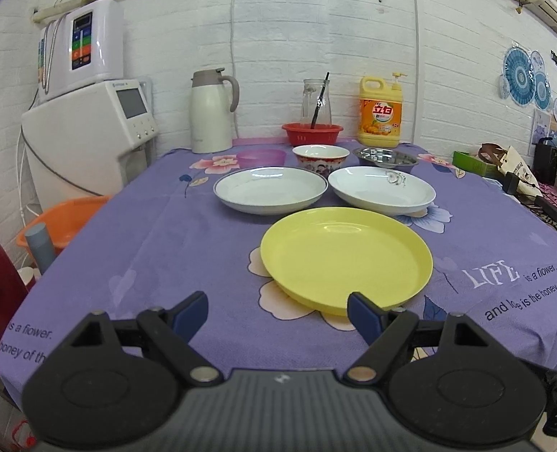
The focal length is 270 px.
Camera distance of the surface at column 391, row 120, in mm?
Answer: 757
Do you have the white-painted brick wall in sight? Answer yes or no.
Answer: yes
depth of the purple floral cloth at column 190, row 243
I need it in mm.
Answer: 317
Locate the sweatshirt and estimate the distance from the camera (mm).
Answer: no sweatshirt in view
